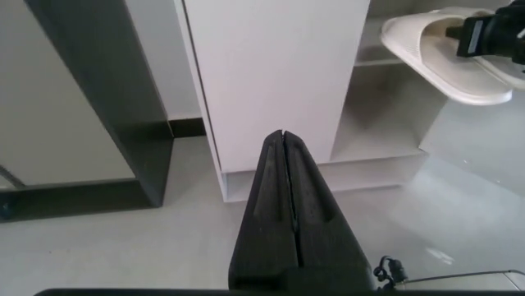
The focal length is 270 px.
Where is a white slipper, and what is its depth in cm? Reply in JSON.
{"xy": [414, 39], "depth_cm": 37.7}
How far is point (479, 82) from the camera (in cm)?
34.9
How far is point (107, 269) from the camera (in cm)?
61.7
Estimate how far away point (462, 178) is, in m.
0.77
